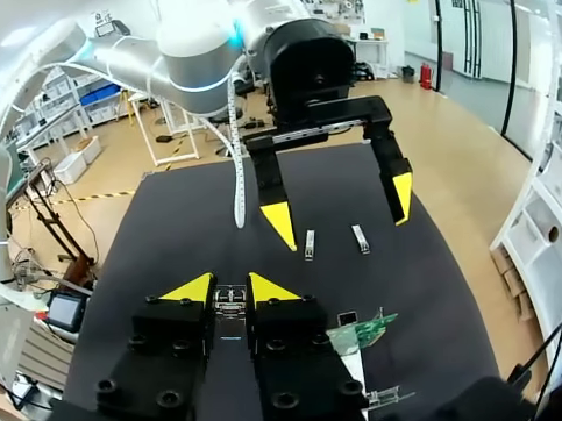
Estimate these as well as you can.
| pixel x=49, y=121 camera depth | 1.85 m |
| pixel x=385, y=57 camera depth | 3.72 m |
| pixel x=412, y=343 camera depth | 0.28 m |
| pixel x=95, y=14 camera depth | 2.22 m |
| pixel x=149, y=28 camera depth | 2.76 m |
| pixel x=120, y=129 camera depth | 3.11 m |
